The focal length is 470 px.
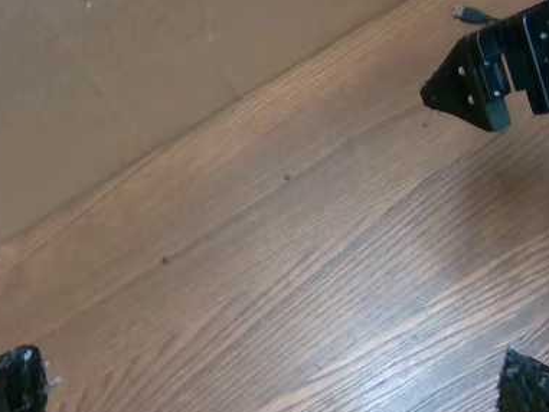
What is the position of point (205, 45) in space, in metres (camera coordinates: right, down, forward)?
(-0.086, -0.200, 0.586)

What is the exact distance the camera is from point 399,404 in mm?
440

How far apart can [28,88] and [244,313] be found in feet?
1.134

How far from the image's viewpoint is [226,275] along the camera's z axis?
54.8 cm

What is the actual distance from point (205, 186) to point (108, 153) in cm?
14.3

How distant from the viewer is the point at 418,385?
44.3 centimetres

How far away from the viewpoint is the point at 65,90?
1.777 ft

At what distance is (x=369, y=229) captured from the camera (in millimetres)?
530

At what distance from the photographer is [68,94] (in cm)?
54.7

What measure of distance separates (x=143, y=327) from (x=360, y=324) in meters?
0.250

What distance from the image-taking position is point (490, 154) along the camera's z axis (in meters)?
0.534

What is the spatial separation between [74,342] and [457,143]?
513 millimetres

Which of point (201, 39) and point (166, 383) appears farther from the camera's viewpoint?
point (201, 39)

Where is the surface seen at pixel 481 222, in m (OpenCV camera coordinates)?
(0.223, 0.018, 0.500)

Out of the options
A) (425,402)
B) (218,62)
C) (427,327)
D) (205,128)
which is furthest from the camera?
(205,128)

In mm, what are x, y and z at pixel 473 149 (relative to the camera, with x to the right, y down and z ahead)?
(232, -66, 543)

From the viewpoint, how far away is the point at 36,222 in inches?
26.03

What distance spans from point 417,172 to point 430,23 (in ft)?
0.787

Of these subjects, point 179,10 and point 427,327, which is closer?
point 427,327

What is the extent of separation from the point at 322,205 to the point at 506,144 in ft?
0.733

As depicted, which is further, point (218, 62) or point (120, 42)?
point (218, 62)

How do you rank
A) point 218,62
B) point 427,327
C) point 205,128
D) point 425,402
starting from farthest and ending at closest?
point 205,128
point 218,62
point 427,327
point 425,402

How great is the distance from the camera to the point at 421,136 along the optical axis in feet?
1.866
